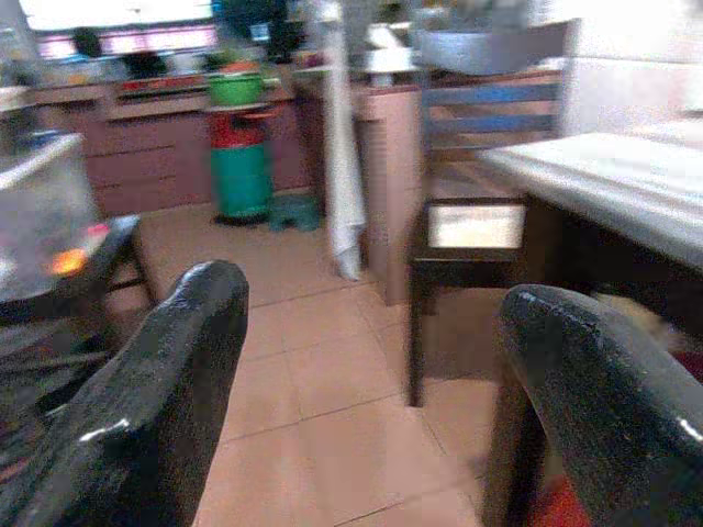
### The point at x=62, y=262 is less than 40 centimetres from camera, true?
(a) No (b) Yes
(a)

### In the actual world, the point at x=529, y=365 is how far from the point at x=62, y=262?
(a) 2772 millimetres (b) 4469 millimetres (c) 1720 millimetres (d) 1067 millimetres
(d)

